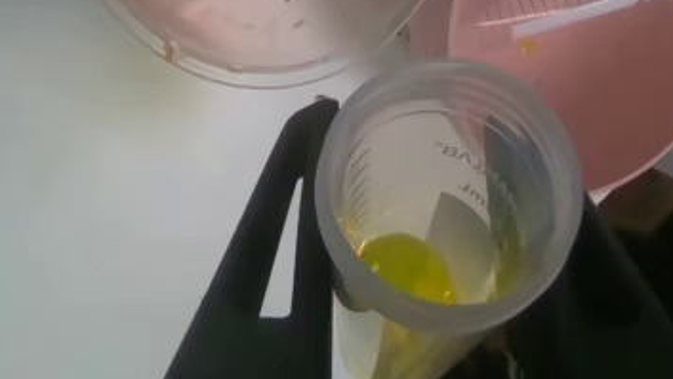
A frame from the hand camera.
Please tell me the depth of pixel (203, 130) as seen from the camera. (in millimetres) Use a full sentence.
The camera sees pixel (203, 130) at a depth of 244 millimeters.
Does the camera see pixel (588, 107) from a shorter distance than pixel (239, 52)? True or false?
False
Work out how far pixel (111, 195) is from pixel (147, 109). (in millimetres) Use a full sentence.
The actual distance between pixel (111, 195) and pixel (147, 109) is close to 37 millimeters.
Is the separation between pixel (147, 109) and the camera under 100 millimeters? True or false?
False
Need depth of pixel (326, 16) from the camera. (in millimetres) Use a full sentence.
The distance from the camera to pixel (326, 16) is 243 millimeters.
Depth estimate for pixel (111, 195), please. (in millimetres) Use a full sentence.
In this image, the depth of pixel (111, 195) is roughly 241 millimeters.
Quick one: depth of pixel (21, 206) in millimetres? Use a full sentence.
Seen from the camera, pixel (21, 206) lies at a depth of 229 millimeters.
